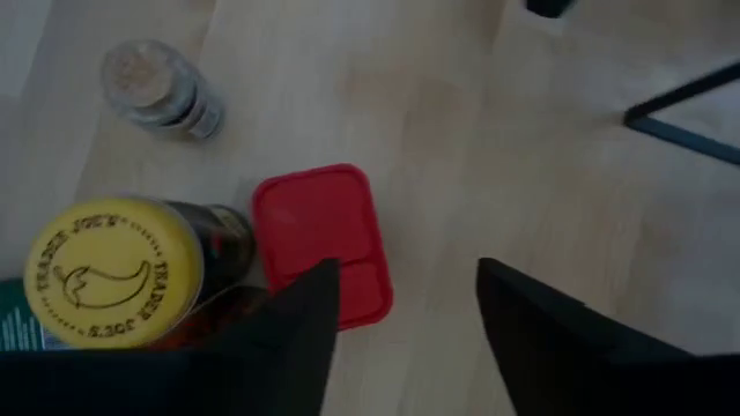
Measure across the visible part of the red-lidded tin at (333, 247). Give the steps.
Physical size ≈ 4.8 cm
Endpoints: (263, 264), (380, 237)
Size in the image = √((380 − 263)² + (264 − 237)²) = 120 px
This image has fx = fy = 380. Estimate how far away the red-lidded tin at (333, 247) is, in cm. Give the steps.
Distance = focal length × physical size / size in the image = 380 × 4.8 / 120 = 15.2 cm
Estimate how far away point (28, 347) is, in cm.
18.2
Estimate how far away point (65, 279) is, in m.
0.11
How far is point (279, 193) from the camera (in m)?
0.14
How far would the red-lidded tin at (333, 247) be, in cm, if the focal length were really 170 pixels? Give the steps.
Distance = focal length × physical size / size in the image = 170 × 4.8 / 120 = 6.8 cm
